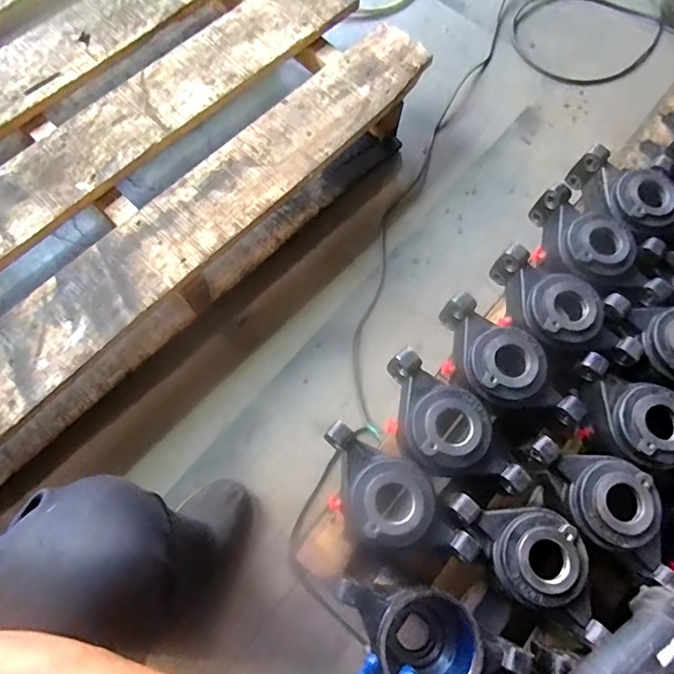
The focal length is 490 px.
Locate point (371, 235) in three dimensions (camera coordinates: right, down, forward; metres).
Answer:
(0.065, -0.192, 0.936)

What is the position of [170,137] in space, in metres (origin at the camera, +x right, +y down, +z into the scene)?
(-0.286, -0.344, 0.852)

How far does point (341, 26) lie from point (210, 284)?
66.5 cm

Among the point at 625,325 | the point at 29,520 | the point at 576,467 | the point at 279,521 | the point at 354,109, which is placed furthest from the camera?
the point at 354,109

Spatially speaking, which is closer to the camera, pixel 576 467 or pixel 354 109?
pixel 576 467

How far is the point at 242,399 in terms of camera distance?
821 millimetres

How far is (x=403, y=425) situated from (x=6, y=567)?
0.455 metres

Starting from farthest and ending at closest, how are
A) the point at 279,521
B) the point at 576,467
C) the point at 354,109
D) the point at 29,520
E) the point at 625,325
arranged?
the point at 354,109
the point at 279,521
the point at 625,325
the point at 576,467
the point at 29,520

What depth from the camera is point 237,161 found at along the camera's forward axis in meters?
0.821

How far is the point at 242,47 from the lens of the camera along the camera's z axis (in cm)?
90.4

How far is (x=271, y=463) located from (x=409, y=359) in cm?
30.5

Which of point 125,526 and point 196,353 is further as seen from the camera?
point 196,353

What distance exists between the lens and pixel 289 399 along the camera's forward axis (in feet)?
2.709

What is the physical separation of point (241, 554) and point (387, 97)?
80.1 cm

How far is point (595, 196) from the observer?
0.802m

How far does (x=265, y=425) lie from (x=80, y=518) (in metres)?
0.492

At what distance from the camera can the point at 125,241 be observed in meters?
0.763

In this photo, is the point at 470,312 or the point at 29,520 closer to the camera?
the point at 29,520

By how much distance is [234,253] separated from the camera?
86.7 centimetres

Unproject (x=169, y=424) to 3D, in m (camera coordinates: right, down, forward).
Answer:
(-0.284, 0.148, 0.838)

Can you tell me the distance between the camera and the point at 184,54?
0.897 metres

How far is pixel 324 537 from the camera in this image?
2.203 ft

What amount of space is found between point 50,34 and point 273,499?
922 millimetres
